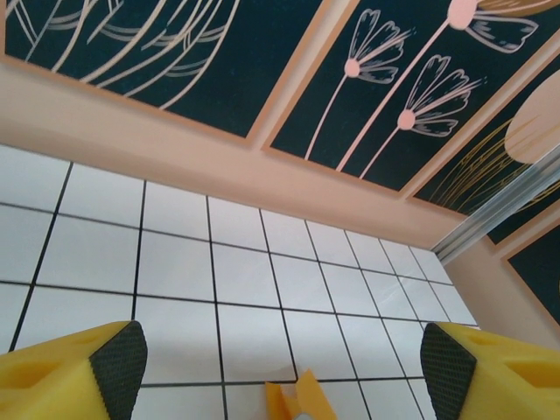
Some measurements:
1. Say whether the point at column 17, row 298 is located less than 5in from the camera that shot this.
no
2. depth of the point at column 24, row 267
(in inches) Round it.
14in
3. How far is the point at column 57, row 222 from me, looking through this camera in inches? Round it.
16in
4. What is the direct line distance between the point at column 148, row 339 and the point at column 24, row 267 in inches? Round it.
6in
5. Say whether the point at column 148, row 339 is located less than 21in from the camera that shot this.
yes
6. Depth reading at the point at column 371, row 327 in inches? Round it.
22in
